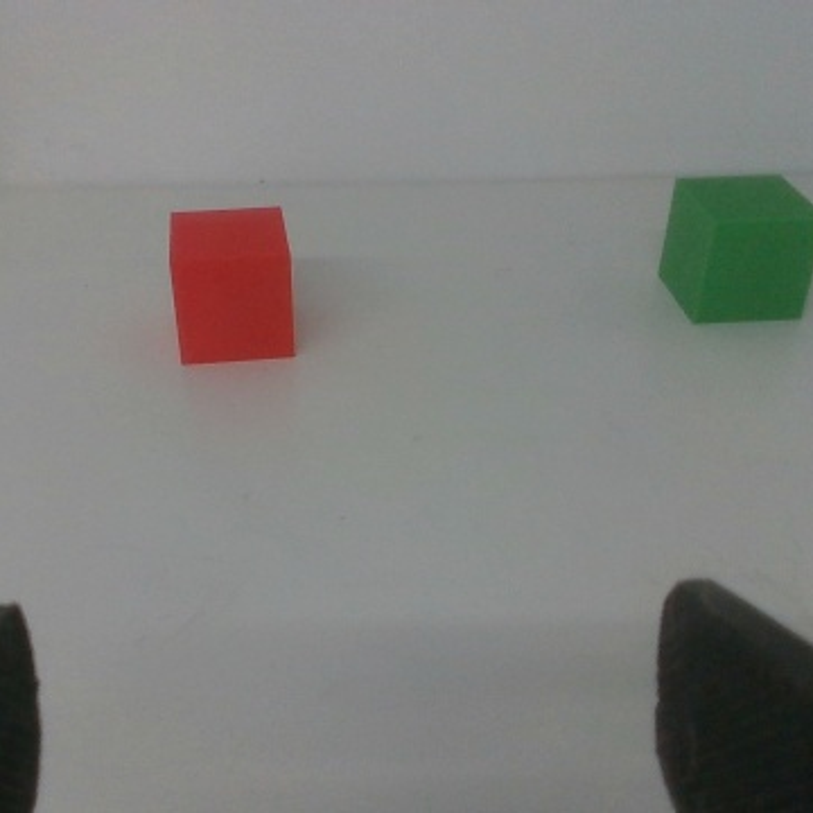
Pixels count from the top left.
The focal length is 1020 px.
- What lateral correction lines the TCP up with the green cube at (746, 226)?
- Right by 7.1 in
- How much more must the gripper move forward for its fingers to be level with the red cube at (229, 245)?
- 13.2 in
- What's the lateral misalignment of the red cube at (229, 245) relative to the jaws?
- Left by 1.7 in
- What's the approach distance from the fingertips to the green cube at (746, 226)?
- 13.5 in
